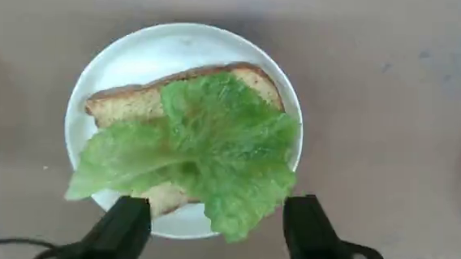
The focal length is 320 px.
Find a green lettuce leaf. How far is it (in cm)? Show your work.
Pixel: (221, 144)
Edges: (110, 126), (293, 173)
Span in pixels = √((293 − 110)² + (173 − 126)²) = 189 px
True span ≈ 14.4 cm
Depth = focal length × true span / span in pixels = 320 × 14.4 / 189 = 24.4 cm
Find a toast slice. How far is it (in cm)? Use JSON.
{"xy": [131, 101], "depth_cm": 23.1}
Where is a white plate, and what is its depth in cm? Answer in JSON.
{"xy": [157, 51], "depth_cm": 23.9}
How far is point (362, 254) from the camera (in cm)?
9.3
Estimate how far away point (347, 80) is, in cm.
26.4
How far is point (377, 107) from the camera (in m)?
0.273
